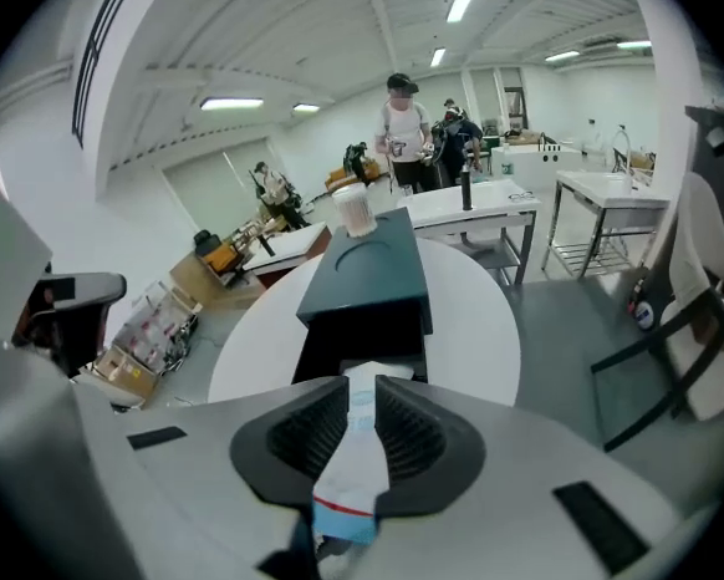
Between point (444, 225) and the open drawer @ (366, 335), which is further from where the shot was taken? point (444, 225)
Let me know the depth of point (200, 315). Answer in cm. 289.5 cm
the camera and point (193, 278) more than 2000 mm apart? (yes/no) yes
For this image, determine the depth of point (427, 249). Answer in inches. 14.3 in
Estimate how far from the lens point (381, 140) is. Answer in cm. 141.2 cm
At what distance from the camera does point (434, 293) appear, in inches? 10.9 in
